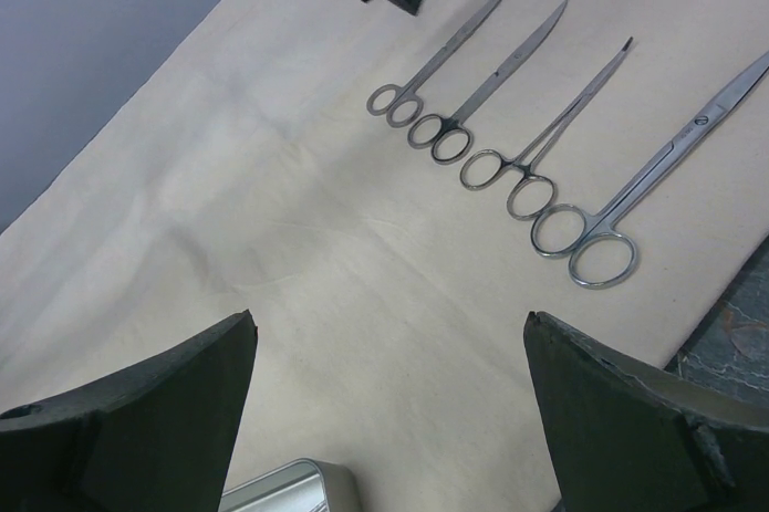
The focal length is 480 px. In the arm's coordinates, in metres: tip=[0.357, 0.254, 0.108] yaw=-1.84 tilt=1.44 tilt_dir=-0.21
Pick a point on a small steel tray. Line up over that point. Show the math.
Small steel tray: at (300, 498)
Spot straight below the gripper: (474, 398)
Offset right in the picture ≈ -0.094 m
Offset up in the picture ≈ -0.038 m
Picture right, in the arm's axes = (cos(yaw), sin(yaw)) = (cos(-1.84), sin(-1.84)) = (-0.266, -0.964)
Picture up, in the arm's axes = (-sin(yaw), cos(yaw)) = (0.964, -0.266)
Move = offset right × picture right + offset up × picture up = -0.094 × (-0.266, -0.964) + (-0.038) × (0.964, -0.266) = (-0.012, 0.101) m
New position = tip + move = (0.357, 0.254) + (-0.012, 0.101) = (0.345, 0.355) m
Distance to move = √((-0.012)² + 0.101²) = 0.102 m
Lined up before the move (within 0.02 m)? 0.102 ≥ 0.02, so no
